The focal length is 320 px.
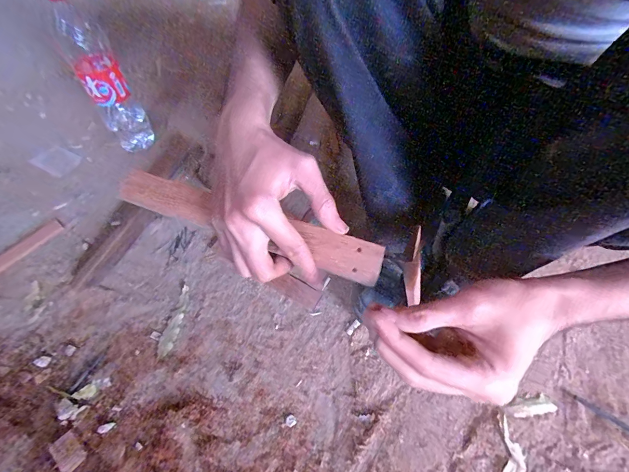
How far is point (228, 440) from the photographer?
450 millimetres

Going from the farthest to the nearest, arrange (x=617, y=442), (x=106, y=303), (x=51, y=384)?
1. (x=106, y=303)
2. (x=51, y=384)
3. (x=617, y=442)

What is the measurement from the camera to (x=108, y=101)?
683 mm

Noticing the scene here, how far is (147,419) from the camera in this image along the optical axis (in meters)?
0.471

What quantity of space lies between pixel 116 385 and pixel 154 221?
0.294 m

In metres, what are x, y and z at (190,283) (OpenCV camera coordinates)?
(-0.224, 0.086, 0.589)

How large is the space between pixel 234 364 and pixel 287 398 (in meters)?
0.096

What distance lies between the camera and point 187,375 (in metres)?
0.499

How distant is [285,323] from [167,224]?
0.315 meters

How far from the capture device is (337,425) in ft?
1.469

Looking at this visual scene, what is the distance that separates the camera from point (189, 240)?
62.3 cm

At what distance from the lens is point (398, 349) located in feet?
0.692

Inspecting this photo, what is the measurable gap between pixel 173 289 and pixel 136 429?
21.4 cm

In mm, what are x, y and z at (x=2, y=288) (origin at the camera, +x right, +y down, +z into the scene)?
(-585, 98, 617)

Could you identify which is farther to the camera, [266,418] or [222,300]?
[222,300]

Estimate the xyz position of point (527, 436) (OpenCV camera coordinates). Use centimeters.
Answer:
(27.6, 26.0, 41.6)

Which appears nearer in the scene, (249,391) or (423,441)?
(423,441)

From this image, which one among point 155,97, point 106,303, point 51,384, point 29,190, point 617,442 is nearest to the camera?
point 617,442

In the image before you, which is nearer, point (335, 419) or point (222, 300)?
point (335, 419)

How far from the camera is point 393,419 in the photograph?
0.440m

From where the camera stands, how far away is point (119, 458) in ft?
1.458

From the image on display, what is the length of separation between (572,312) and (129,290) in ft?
2.088
